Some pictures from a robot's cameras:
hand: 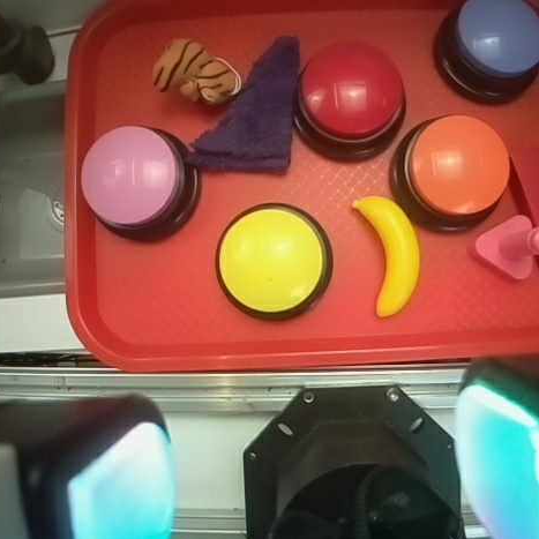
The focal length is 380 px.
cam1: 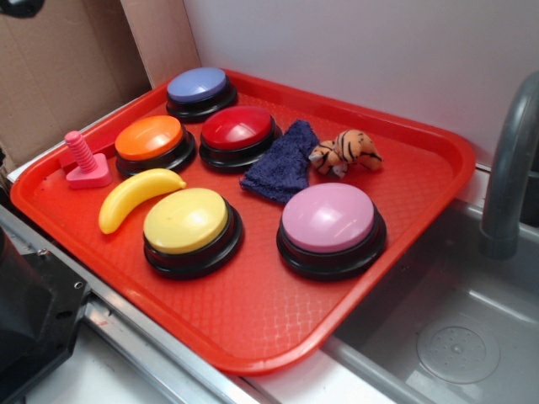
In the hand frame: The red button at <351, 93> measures 2.9 inches across.
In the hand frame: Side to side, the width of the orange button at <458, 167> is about 2.9 inches.
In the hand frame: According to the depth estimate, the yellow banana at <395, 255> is 10.8 inches from the camera.
